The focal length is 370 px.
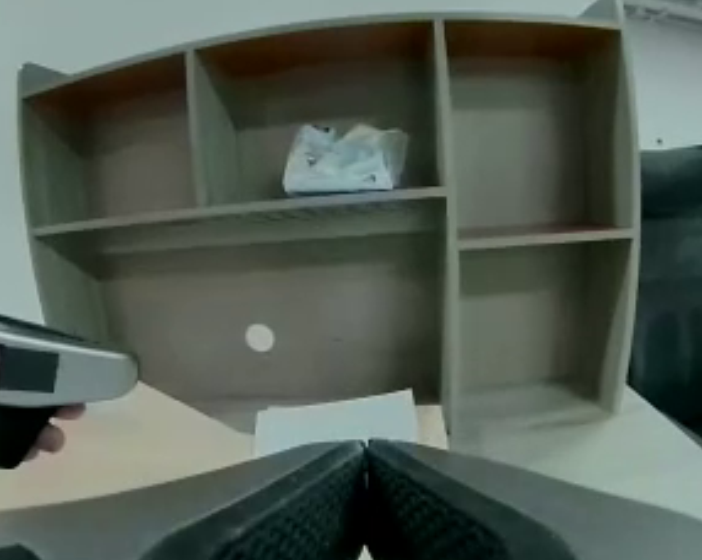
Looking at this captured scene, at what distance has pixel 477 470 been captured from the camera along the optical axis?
86 millimetres

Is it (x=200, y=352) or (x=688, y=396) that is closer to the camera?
(x=200, y=352)

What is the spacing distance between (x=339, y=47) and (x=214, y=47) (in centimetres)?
16.4

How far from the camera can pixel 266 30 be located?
0.386 m

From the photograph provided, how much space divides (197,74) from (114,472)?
496 mm

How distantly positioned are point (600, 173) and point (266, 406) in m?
0.651

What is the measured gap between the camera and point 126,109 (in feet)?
1.765

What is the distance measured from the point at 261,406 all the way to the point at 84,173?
518 millimetres

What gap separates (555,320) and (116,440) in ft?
2.239

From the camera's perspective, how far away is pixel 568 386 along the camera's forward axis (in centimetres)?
56.7

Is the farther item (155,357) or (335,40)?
(155,357)

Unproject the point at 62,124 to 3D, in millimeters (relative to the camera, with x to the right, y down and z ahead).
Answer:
(-494, -258, 511)

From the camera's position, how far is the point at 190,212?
0.444m

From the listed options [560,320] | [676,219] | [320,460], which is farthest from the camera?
[676,219]

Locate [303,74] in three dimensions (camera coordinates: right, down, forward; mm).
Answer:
(-75, -312, 515)

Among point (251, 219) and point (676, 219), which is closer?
point (251, 219)

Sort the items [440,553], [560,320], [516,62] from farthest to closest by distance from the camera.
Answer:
[560,320] > [516,62] > [440,553]

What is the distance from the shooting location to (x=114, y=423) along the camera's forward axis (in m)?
0.441

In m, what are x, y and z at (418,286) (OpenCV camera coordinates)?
(0.107, 0.010, 0.582)

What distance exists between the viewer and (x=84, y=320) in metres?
0.574

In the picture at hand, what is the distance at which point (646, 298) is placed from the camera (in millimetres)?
740

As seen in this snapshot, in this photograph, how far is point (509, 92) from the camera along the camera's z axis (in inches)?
19.69

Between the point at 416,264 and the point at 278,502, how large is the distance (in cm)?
51.9
